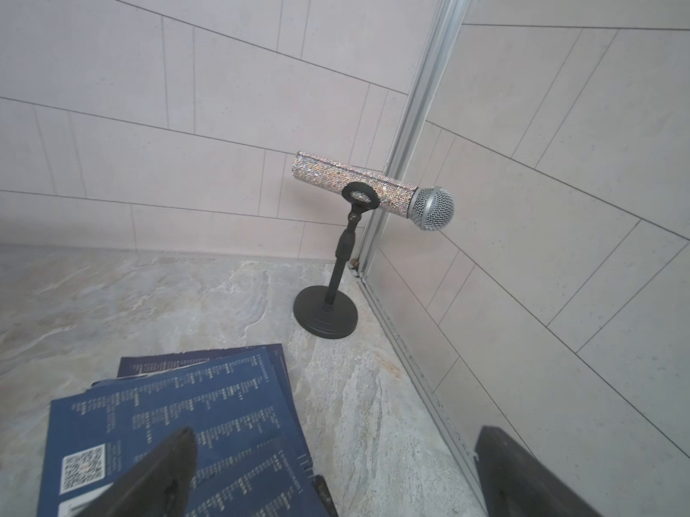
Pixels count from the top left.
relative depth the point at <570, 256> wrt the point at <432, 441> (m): -0.07
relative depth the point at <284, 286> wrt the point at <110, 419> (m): 0.27
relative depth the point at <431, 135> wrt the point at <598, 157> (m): 0.19
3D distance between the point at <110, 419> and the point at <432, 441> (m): 0.36
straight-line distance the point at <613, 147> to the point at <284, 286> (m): 0.46
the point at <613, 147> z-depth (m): 0.28
